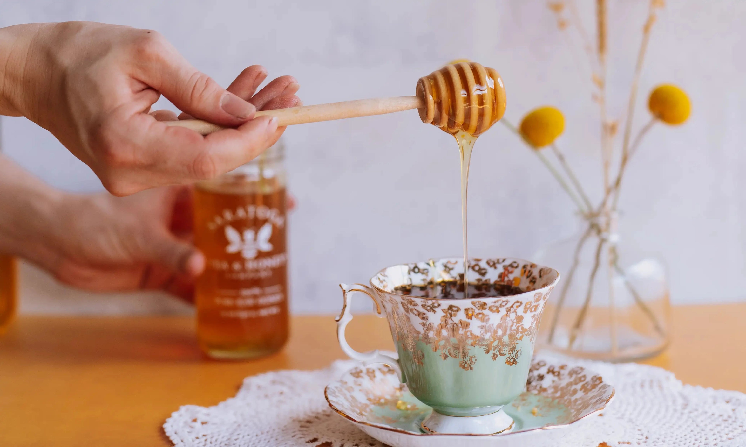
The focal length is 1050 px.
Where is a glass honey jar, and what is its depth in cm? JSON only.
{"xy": [242, 258], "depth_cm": 65.3}
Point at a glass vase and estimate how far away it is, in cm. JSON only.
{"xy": [604, 296], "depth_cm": 64.6}
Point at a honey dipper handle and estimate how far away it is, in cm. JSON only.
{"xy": [320, 112], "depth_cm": 48.6}
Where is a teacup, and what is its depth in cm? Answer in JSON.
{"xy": [459, 336], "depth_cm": 48.6}
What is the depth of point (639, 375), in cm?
58.9
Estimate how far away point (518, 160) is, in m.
0.745
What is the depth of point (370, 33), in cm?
73.3
